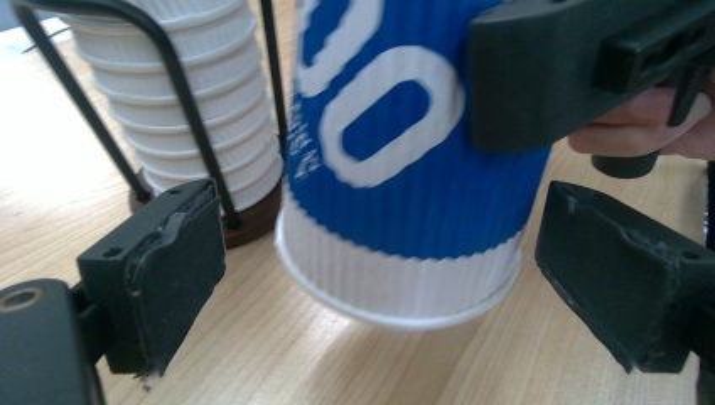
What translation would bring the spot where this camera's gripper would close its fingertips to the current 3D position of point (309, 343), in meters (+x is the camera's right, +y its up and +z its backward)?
(-0.032, -0.064, -0.060)

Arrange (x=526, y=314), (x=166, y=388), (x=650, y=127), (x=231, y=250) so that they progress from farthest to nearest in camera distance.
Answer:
1. (x=231, y=250)
2. (x=526, y=314)
3. (x=166, y=388)
4. (x=650, y=127)

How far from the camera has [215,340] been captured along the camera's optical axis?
0.563 ft

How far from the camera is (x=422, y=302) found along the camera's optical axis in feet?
0.268

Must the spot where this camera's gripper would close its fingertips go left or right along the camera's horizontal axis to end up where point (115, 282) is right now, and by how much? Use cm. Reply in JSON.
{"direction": "left", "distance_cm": 5.3}

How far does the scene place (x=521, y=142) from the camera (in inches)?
2.25

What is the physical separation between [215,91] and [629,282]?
0.160 m

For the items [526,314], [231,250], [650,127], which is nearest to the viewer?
[650,127]

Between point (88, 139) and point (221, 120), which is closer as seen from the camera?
point (221, 120)

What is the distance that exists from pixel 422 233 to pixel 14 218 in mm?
269

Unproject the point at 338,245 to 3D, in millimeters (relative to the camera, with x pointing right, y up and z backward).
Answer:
(-4, -9, -80)

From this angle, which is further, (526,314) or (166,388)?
(526,314)

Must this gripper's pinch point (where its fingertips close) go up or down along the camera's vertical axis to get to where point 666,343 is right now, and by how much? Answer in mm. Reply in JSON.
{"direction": "down", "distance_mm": 24}

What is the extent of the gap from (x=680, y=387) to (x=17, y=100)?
494 millimetres

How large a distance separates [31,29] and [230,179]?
9.8cm

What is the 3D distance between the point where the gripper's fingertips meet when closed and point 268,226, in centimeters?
12.0

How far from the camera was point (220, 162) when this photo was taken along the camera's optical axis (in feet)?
0.603

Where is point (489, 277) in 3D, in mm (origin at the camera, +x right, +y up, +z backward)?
(31, -17, -85)

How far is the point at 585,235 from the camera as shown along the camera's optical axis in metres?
0.083

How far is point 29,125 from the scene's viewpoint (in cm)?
29.1

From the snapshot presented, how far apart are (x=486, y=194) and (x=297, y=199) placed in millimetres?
44

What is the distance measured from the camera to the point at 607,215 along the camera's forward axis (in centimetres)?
7.8

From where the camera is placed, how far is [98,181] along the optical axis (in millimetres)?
247

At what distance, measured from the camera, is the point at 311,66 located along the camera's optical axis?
0.075 m

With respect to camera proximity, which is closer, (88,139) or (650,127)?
(650,127)

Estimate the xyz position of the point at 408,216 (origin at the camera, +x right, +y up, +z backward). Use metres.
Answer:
(0.010, -0.003, -0.071)
